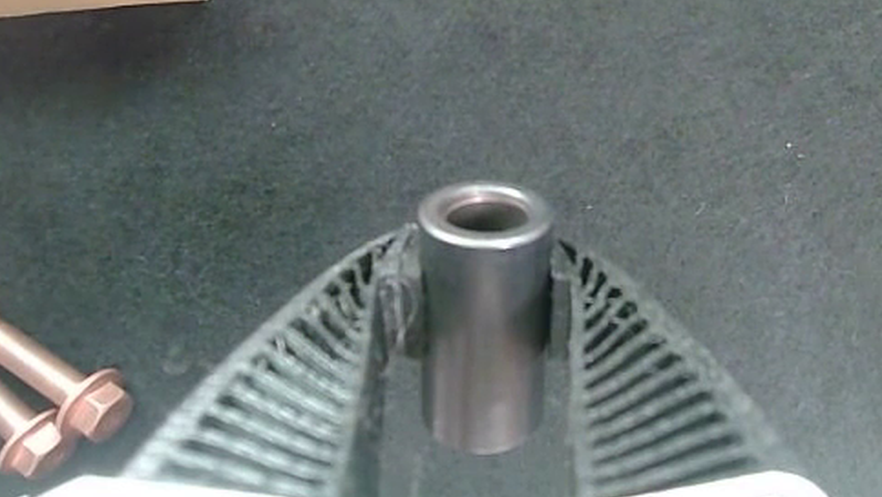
The maximum extent of the dark metal sleeve is roughly 4.1 cm.
The span of the dark metal sleeve from edge to edge is 1.9 cm.
In this image, the depth of the dark metal sleeve is roughly 11.9 cm.
